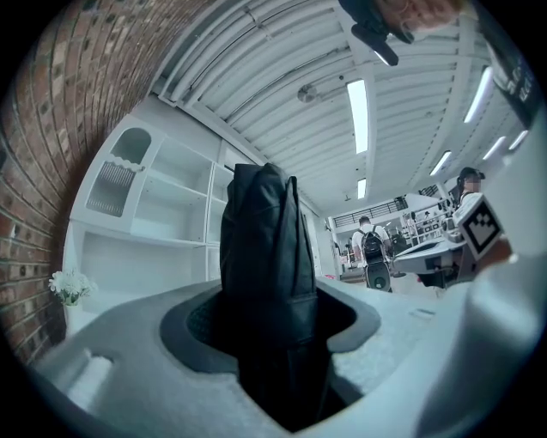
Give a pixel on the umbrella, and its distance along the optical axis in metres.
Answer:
(268, 248), 0.079 metres

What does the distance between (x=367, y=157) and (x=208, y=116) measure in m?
2.924

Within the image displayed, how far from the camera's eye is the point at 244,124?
5.005 feet

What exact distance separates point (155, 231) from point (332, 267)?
407.4 centimetres

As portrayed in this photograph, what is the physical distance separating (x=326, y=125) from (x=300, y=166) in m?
0.986

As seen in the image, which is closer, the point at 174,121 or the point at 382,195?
the point at 174,121

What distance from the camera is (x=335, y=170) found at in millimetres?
2680

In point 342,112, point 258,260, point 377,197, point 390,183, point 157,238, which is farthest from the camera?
point 377,197

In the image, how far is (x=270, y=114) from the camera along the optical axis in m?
1.418

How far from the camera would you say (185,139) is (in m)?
1.039

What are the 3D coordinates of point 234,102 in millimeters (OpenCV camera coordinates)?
(-466, -1411, 1201)

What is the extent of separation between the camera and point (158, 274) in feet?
2.063

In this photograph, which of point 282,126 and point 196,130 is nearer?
point 196,130

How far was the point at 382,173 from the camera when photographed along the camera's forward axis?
9.150 ft

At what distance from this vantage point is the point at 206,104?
1142 mm

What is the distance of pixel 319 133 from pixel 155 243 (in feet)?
7.757

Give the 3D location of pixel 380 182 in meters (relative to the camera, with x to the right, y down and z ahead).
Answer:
(3.260, -1.092, 3.182)

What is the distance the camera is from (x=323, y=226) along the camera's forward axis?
465.2cm
